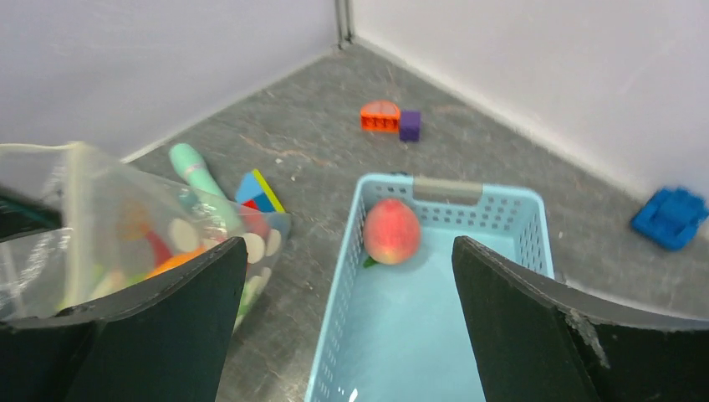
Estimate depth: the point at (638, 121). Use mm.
roughly 460 mm
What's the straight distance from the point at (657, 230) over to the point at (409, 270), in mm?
roughly 302 mm
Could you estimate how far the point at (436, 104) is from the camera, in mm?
roughly 635 mm
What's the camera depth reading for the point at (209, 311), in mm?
roughly 109 mm
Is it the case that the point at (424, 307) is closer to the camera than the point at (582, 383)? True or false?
false
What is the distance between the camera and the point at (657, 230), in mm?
roughly 431 mm
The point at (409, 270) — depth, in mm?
roughly 447 mm
